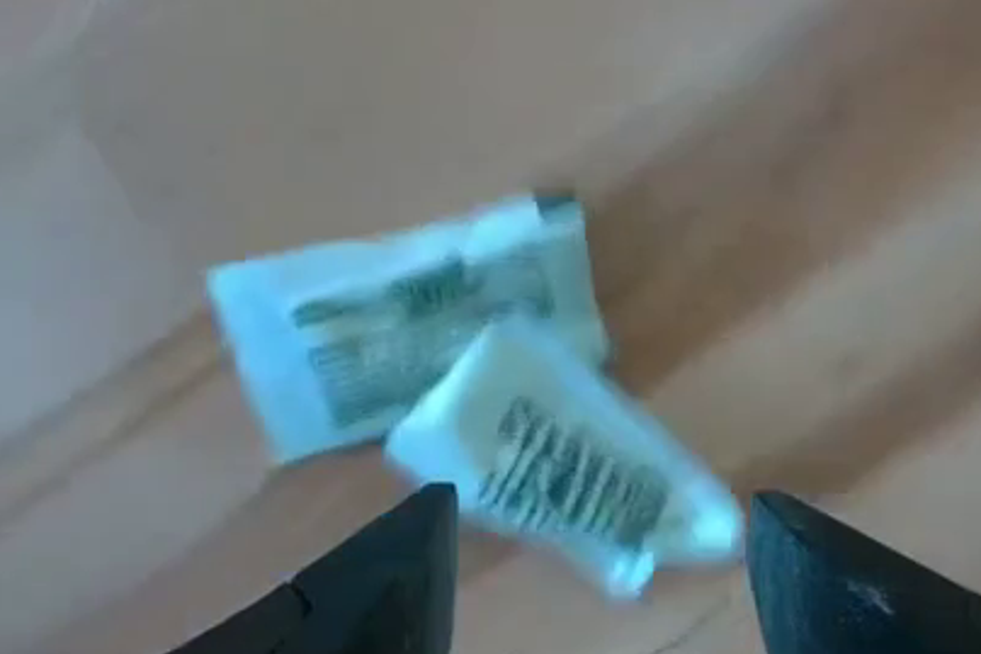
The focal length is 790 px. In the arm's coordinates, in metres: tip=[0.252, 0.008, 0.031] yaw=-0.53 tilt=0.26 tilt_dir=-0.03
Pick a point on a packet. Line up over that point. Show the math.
Packet: pixel (350, 314)
Spot straight below the gripper: (561, 464)
Gap right in the image ≈ -0.035 m
Gap up in the image ≈ 0.027 m
Image right, in the arm's axes = (cos(yaw), sin(yaw)) = (cos(-0.53), sin(-0.53)) = (0.863, -0.506)
Image up, in the arm's axes = (-sin(yaw), cos(yaw)) = (0.506, 0.863)
Move = gap right × image right + gap up × image up = -0.035 × (0.863, -0.506) + 0.027 × (0.506, 0.863) = (-0.017, 0.041) m
New position = tip + move = (0.252, 0.008) + (-0.017, 0.041) = (0.235, 0.049) m
Length of the move = √((-0.017)² + 0.041²) = 0.044 m
Lined up to begin with (within 0.02 m)? 0.044 ≥ 0.02, so no
